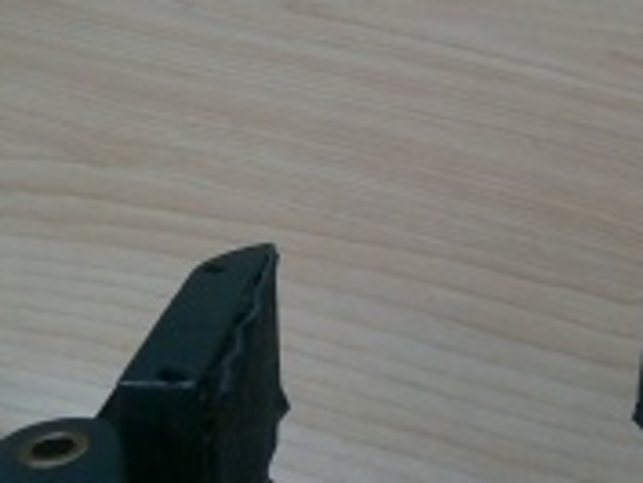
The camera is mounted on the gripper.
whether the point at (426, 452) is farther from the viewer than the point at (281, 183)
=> no
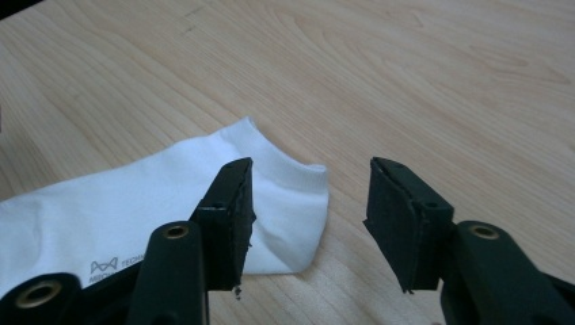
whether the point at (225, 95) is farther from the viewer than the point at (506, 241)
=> yes
